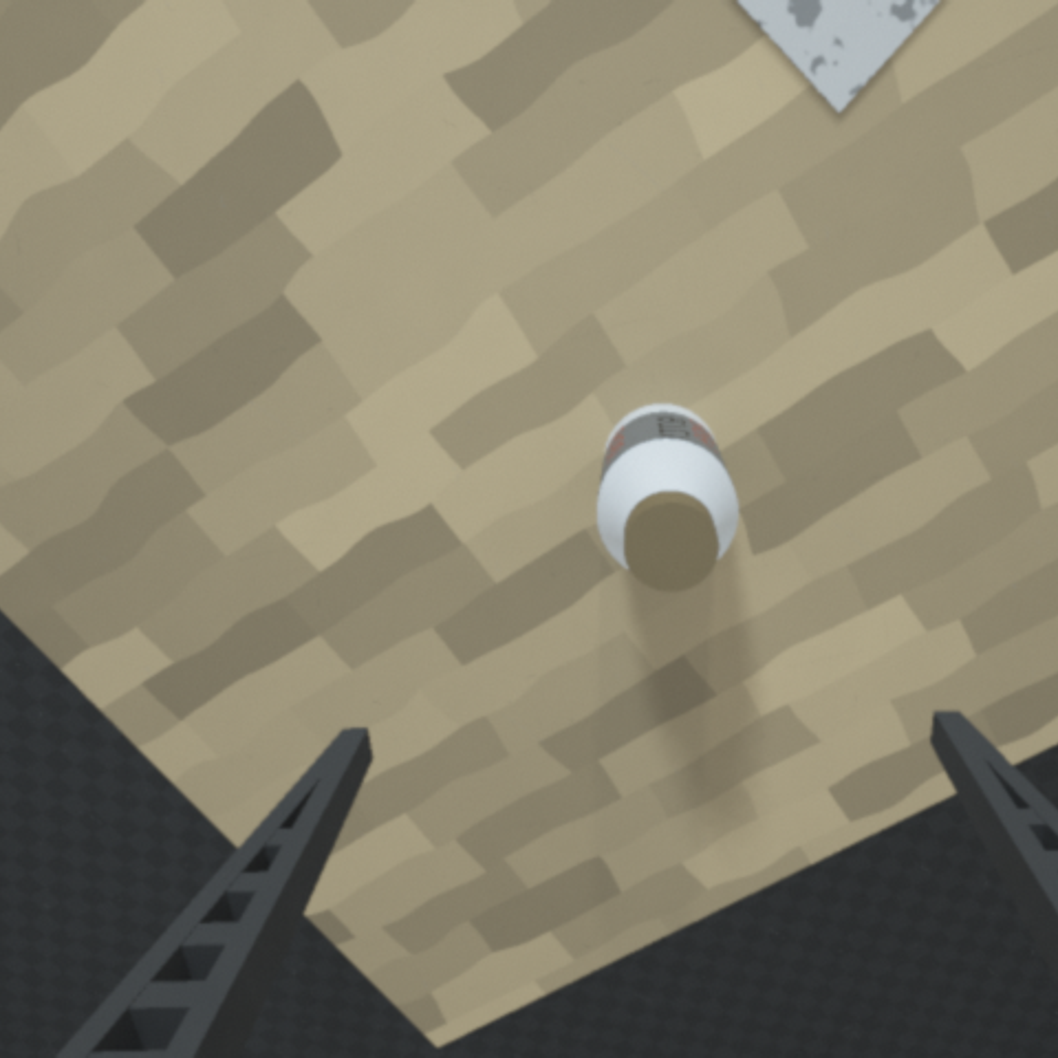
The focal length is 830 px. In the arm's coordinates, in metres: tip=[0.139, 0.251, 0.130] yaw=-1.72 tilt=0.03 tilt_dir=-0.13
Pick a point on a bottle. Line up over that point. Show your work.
Bottle: at (666, 499)
Going straight down, the gripper lands at: (642, 484)
Gap right in the picture ≈ 0.007 m
Gap up in the picture ≈ 0.000 m
Picture right, in the arm's axes = (cos(yaw), sin(yaw)) = (cos(-1.72), sin(-1.72)) = (-0.149, -0.989)
Picture up, in the arm's axes = (-sin(yaw), cos(yaw)) = (0.989, -0.149)
Move = gap right × picture right + gap up × picture up = 0.007 × (-0.149, -0.989) + 0.000 × (0.989, -0.149) = (-0.001, -0.007) m
Goal = tip + move = (0.139, 0.251) + (-0.001, -0.007) = (0.138, 0.244) m
Distance to move = √((-0.001)² + (-0.007)²) = 0.007 m
Already lined up (within 0.02 m)? 0.007 < 0.02, so yes
